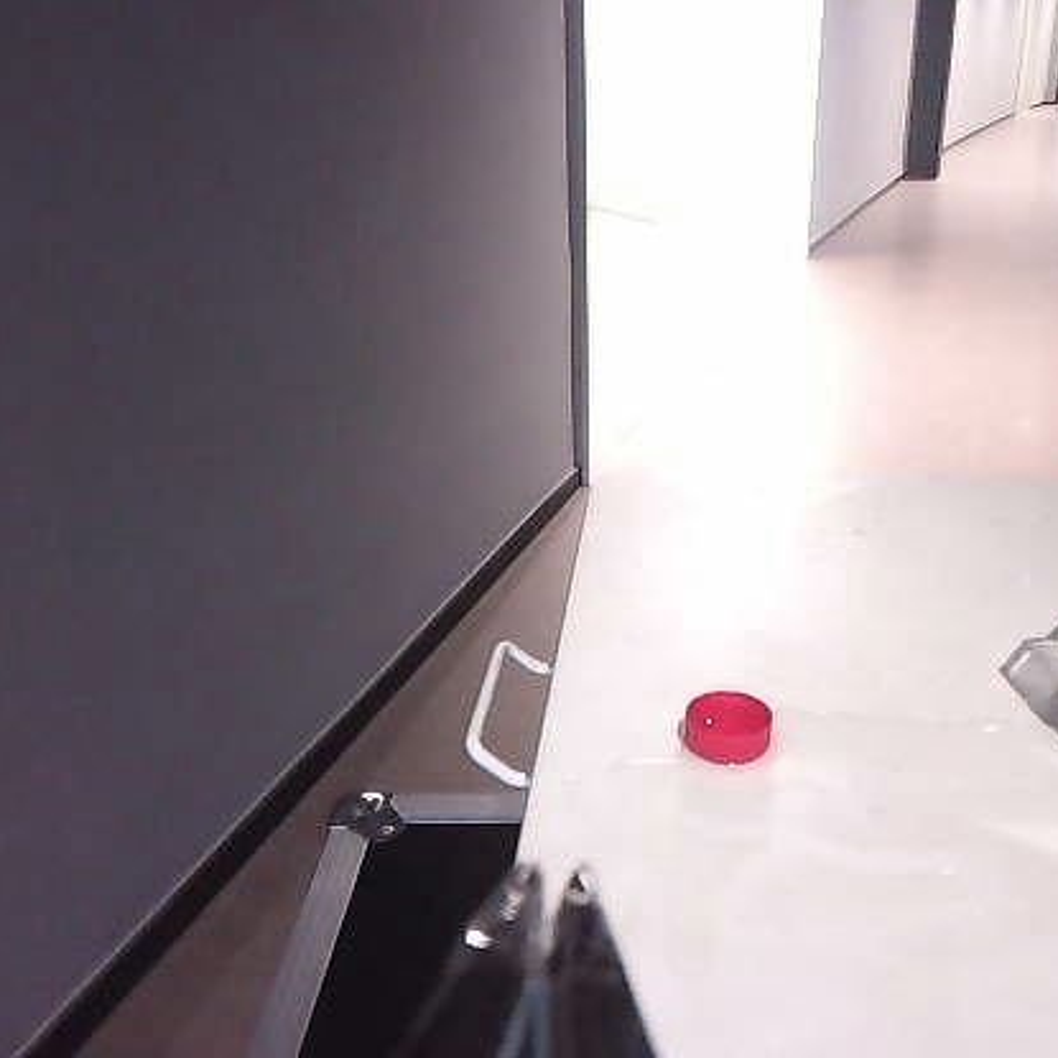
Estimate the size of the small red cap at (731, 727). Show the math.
True size ≈ 3.3 cm
Endpoints: (684, 727), (771, 727)
Size in the image = 771 - 684 = 87 px
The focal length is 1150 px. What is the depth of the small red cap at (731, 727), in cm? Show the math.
Distance = focal length · true size / size in the image = 1150 · 3.3 / 87 = 43.6 cm
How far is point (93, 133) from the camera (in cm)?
100.8
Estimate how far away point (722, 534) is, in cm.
64.3
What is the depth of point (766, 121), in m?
4.347
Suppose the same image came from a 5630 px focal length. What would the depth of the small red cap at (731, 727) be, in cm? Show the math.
Distance = focal length · true size / size in the image = 5630 · 3.3 / 87 = 213.6 cm
